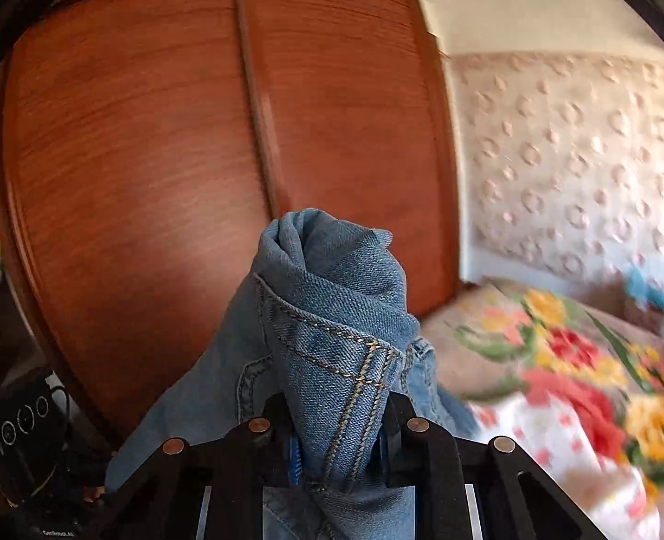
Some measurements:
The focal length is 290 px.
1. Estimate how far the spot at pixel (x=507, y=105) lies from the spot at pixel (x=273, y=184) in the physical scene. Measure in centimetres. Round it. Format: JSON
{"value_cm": 172}
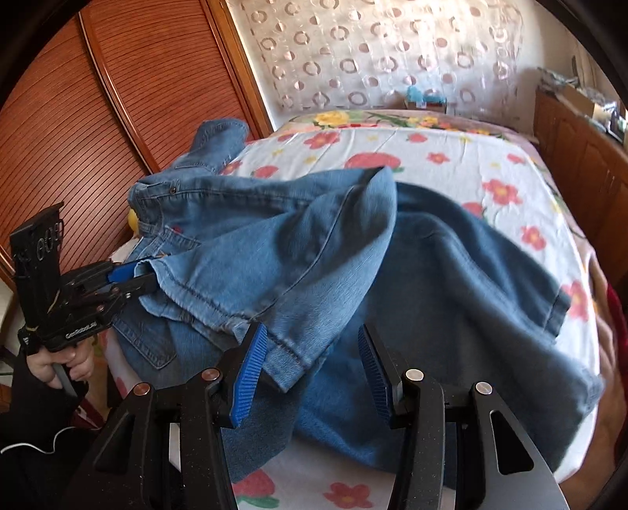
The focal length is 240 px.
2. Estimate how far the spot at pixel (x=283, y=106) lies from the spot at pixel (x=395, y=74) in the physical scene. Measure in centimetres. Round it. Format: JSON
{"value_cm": 110}
